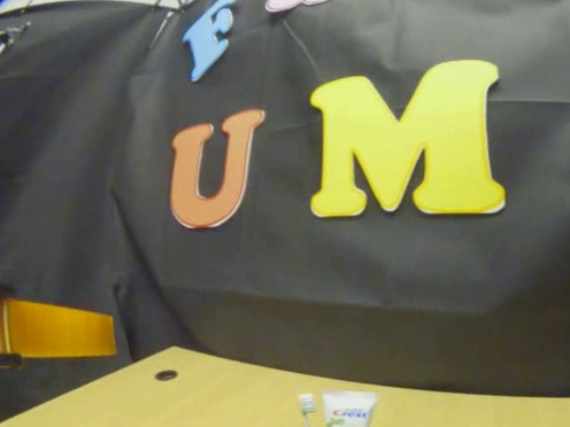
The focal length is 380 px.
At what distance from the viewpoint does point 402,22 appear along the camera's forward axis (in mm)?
649

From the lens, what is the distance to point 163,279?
943 millimetres

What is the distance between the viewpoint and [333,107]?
2.319ft

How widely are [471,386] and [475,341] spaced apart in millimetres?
96

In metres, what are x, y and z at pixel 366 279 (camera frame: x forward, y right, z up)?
(0.616, 0.139, -0.129)

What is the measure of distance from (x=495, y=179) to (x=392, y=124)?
0.217 m

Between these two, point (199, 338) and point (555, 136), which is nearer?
point (555, 136)

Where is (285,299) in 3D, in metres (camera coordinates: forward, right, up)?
(0.699, -0.002, -0.184)

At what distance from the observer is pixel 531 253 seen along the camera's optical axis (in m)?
0.458

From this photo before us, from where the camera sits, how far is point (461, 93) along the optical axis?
55.5cm

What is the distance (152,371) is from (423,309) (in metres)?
0.584

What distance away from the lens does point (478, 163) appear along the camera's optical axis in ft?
1.732

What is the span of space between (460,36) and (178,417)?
0.893 metres

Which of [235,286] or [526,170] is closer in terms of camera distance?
[526,170]

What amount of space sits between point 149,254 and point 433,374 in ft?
2.663

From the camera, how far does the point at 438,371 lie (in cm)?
52.4

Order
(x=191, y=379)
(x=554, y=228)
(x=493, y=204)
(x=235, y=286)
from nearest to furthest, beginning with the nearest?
(x=554, y=228)
(x=493, y=204)
(x=191, y=379)
(x=235, y=286)

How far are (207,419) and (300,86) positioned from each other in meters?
0.728

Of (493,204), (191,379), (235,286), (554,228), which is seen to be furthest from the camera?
(235,286)

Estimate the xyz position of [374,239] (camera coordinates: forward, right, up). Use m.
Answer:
(0.621, 0.153, -0.050)

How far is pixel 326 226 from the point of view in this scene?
677mm

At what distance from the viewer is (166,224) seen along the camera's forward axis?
96.4 cm

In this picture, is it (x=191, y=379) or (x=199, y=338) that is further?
(x=199, y=338)
